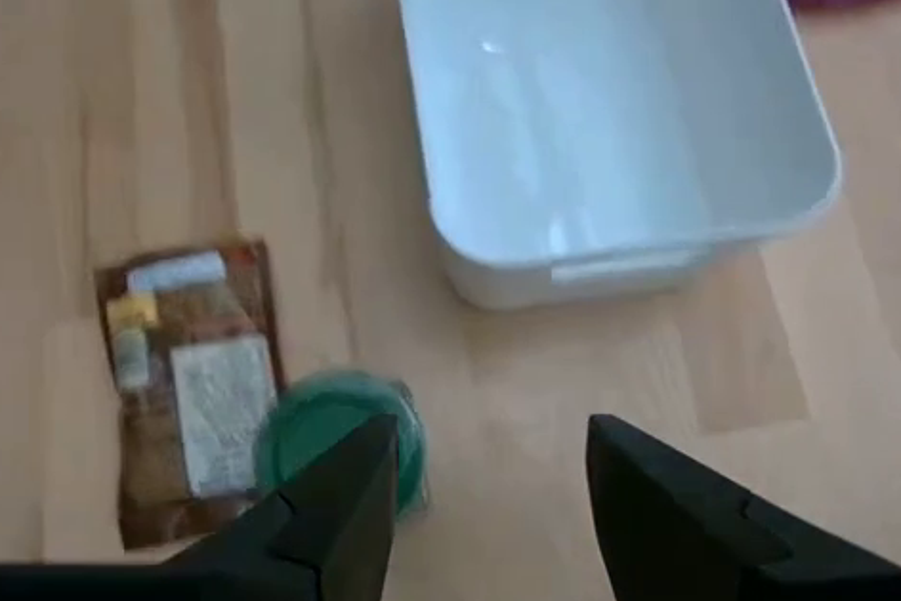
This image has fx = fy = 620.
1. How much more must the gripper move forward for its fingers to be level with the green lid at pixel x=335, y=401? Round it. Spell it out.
Five centimetres.
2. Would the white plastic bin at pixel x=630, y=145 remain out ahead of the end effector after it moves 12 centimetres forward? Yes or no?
Yes.
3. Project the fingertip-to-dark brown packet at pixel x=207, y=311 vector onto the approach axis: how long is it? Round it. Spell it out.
Fifteen centimetres.
